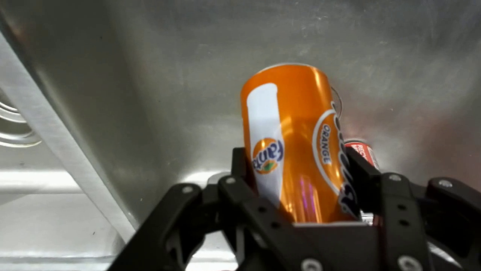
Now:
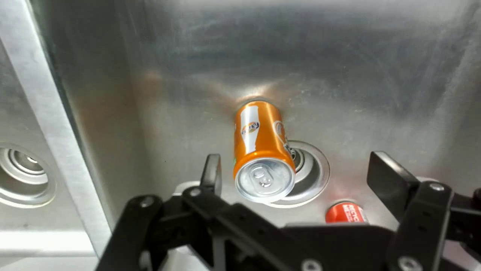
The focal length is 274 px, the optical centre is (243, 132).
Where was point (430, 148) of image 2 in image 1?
[460, 88]
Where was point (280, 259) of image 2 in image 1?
on the gripper
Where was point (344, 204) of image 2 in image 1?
[353, 144]
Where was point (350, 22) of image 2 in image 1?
out of view
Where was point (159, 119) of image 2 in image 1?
[147, 52]
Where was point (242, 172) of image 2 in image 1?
hidden
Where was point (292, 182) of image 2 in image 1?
hidden
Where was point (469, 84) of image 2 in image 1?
out of view
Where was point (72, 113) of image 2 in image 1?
[26, 54]
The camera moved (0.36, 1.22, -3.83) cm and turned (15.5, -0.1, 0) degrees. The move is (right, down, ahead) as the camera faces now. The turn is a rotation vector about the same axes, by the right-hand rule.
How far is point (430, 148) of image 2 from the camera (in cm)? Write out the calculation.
Match in image 1: (460, 88)
Lens distortion: small
Without the rotation = (460, 88) rotated by (-15.5, 0.1, 0) degrees = (459, 163)
Parallax in x = 459 - 430 = 29 px
Pixels from centre = 459 - 243 = 216 px
Depth = (focal length · move right - pixels from centre · move ahead) / parallax = (274 · 0.36 - 216 · (-3.83)) / 29 = (98.64 - (-827.28)) / 29 = 925.92 / 29 = 31.9 cm
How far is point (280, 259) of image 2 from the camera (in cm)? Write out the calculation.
Match in image 1: it moves with the camera, so can't triangulate
Estimated depth ≈ 7.2 cm
